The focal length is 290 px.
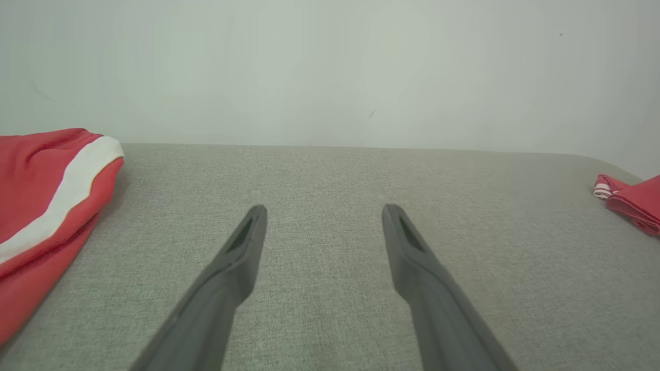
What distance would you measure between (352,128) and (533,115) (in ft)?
1.45

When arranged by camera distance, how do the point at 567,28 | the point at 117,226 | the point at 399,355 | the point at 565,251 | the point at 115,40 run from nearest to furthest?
the point at 399,355 < the point at 117,226 < the point at 565,251 < the point at 115,40 < the point at 567,28

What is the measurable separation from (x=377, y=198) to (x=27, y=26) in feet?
1.93

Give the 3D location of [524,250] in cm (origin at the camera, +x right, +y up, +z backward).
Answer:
(17.6, -5.9, -25.6)

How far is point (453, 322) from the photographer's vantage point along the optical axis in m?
0.06

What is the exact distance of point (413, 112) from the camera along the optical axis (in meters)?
0.62

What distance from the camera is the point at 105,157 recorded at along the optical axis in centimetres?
24.8

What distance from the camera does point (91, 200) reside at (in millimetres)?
213

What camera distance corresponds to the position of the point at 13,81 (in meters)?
0.44

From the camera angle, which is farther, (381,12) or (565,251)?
(381,12)

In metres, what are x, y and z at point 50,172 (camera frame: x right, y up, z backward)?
(-0.250, 0.012, -0.240)

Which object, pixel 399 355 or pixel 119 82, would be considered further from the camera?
pixel 119 82

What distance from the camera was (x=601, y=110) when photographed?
2.370 feet

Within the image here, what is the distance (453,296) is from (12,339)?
22.8 centimetres

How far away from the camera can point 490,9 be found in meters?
0.55

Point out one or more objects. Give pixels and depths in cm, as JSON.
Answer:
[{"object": "wall", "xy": [321, 56], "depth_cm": 53.1}]

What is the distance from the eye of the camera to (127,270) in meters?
0.18

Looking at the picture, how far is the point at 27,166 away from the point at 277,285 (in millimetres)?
260
